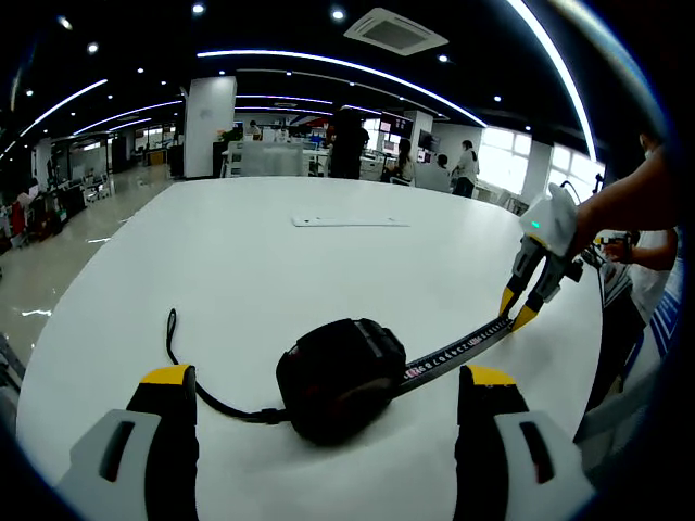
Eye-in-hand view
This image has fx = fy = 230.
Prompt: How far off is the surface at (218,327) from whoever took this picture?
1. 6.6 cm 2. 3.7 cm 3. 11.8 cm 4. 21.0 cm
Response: 4

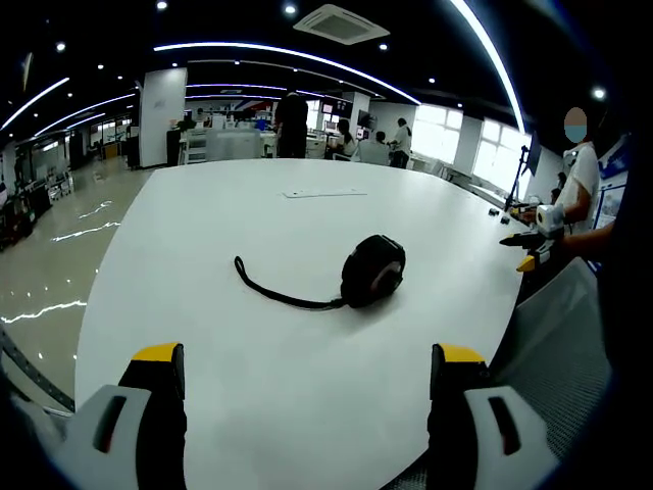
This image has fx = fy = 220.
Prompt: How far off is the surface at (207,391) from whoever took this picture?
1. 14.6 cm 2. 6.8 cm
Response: 1

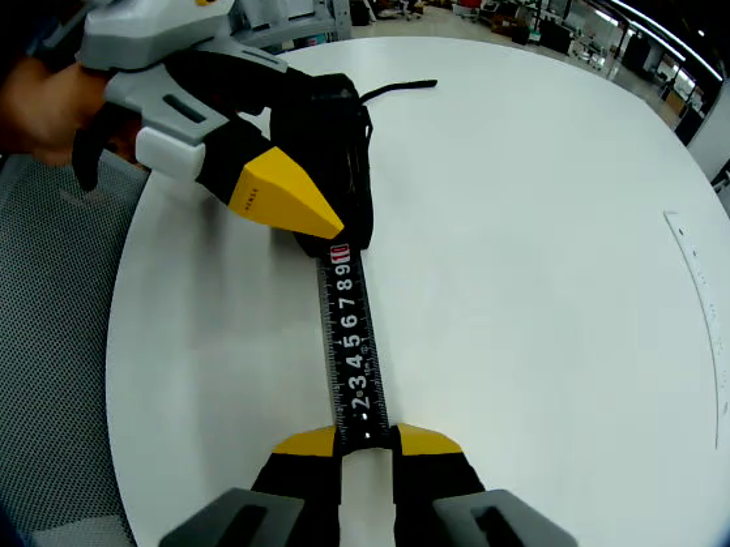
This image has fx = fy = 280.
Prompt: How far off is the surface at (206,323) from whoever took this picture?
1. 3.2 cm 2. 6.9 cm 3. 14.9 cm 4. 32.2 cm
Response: 3

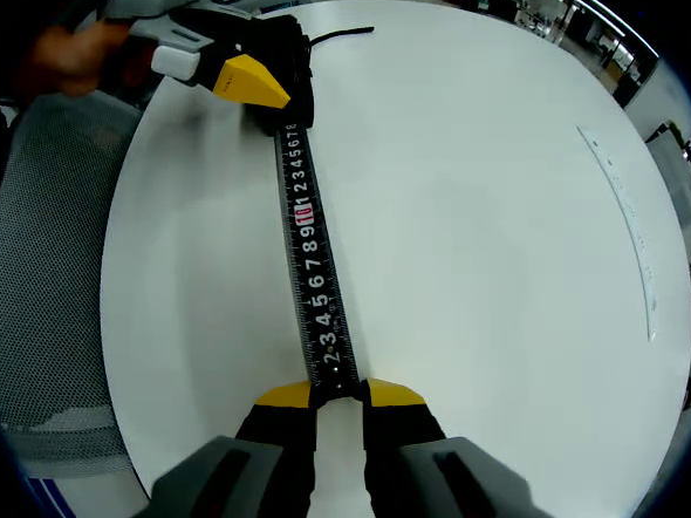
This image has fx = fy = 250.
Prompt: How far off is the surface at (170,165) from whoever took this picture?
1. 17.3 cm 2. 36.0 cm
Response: 1

